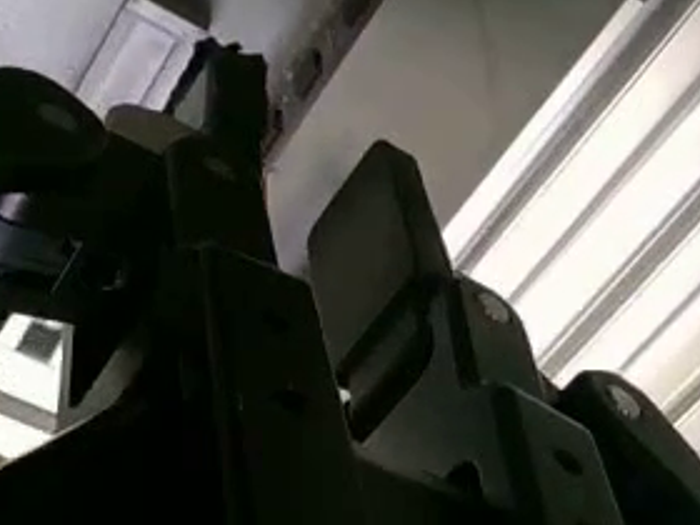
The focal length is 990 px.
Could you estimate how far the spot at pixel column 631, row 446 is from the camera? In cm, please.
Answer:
The camera is 11.0 cm from the spot at pixel column 631, row 446.
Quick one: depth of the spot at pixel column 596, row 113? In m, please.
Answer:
0.229 m or so.
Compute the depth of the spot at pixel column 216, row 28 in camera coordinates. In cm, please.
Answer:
The camera is 20.0 cm from the spot at pixel column 216, row 28.
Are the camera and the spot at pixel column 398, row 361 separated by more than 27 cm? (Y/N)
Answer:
N
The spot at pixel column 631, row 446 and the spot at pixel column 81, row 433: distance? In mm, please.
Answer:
~60 mm
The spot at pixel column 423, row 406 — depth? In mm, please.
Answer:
112 mm or so.
